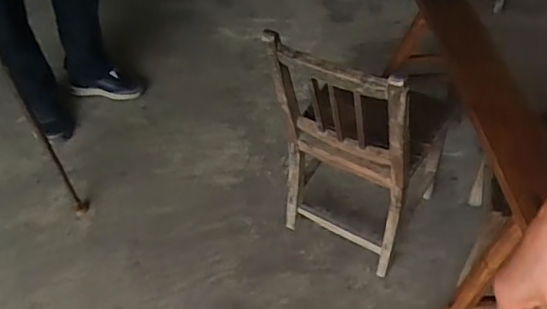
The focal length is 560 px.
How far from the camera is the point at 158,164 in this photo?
189.0cm

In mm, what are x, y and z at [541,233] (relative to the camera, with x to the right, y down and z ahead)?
(208, 61, 434)

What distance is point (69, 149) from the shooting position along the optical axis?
1.86m

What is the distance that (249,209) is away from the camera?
1720 mm

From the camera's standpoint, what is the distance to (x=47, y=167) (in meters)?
1.80

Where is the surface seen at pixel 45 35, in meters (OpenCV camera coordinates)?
(-0.771, -0.403, 1.867)

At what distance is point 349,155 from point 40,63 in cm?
111.1

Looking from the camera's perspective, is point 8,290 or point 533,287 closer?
point 533,287

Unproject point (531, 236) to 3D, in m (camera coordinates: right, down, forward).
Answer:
(0.204, 0.065, 0.444)

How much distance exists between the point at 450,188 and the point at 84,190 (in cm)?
115.4

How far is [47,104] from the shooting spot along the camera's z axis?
71.97 inches

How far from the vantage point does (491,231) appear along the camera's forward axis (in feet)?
4.21

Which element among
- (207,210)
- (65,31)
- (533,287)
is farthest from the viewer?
(65,31)

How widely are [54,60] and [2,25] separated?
45.3cm

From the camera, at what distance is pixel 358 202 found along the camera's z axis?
1.78 metres

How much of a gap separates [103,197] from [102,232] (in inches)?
6.30

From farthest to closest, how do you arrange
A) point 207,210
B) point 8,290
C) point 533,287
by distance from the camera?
point 207,210
point 8,290
point 533,287

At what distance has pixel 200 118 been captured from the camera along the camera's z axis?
2.07 m

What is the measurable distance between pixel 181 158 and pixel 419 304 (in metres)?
0.89

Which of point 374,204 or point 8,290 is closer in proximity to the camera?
point 8,290

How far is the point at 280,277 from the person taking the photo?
4.992 feet

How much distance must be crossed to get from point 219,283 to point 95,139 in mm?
792
